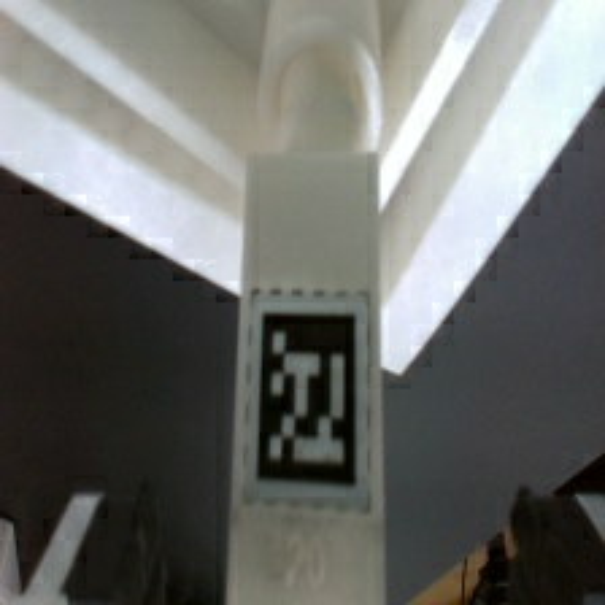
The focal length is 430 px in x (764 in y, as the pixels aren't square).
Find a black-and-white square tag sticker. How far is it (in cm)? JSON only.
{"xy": [306, 436], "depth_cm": 8.7}
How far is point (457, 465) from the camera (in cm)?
25.4
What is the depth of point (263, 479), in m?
0.087
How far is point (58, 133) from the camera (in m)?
0.121
